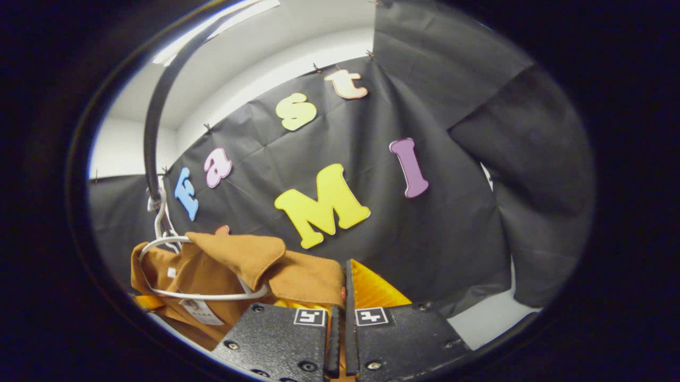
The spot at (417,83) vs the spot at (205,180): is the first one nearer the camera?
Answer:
yes
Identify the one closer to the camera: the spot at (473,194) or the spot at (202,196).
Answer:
The spot at (473,194) is closer to the camera.
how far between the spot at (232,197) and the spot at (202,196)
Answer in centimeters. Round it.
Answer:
About 26 centimetres apart.
